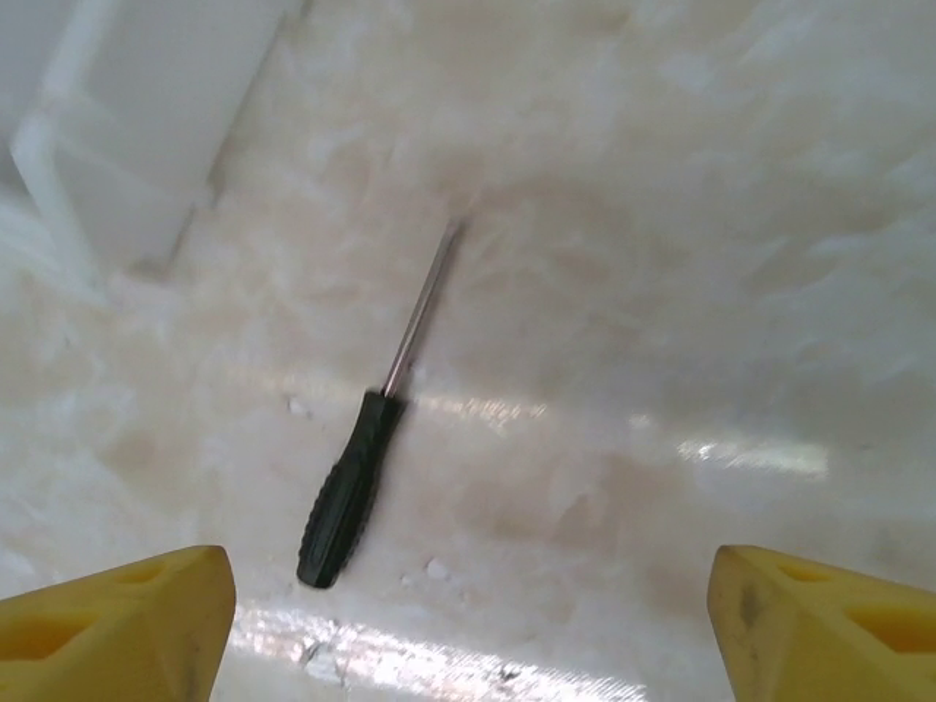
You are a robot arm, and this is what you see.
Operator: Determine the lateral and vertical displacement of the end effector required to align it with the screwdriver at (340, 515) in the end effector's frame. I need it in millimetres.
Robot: left 46 mm, then down 68 mm
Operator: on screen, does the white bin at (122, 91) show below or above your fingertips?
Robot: above
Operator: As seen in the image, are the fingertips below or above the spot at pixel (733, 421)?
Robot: below
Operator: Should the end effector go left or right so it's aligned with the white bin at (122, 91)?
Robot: left
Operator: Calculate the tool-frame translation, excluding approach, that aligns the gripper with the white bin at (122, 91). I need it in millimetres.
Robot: left 112 mm, then up 70 mm
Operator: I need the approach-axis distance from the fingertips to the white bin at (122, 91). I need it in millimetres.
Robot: 135 mm
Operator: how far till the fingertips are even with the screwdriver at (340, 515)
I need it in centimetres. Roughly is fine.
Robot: 9 cm
